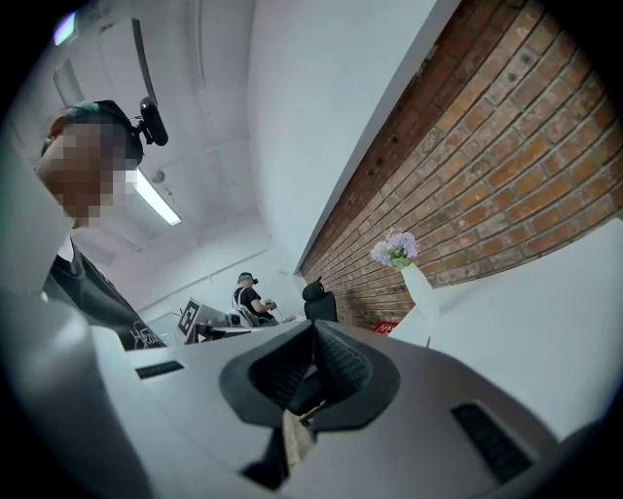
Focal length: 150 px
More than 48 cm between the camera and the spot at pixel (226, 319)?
No
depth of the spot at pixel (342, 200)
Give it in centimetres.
92.6
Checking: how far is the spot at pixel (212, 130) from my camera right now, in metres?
1.307
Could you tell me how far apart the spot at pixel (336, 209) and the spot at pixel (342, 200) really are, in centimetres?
10.8
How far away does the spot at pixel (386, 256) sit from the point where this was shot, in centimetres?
42.9
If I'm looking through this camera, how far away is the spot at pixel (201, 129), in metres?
1.209
